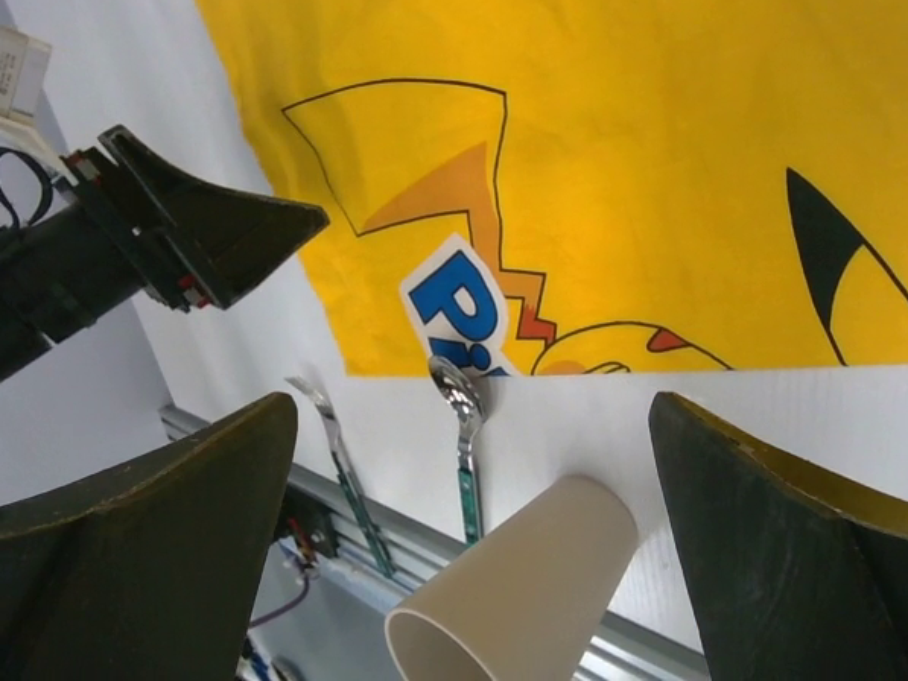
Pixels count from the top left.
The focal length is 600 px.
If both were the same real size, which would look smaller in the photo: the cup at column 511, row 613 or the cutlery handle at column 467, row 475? the cutlery handle
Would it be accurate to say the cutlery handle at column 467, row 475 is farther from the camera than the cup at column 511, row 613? yes
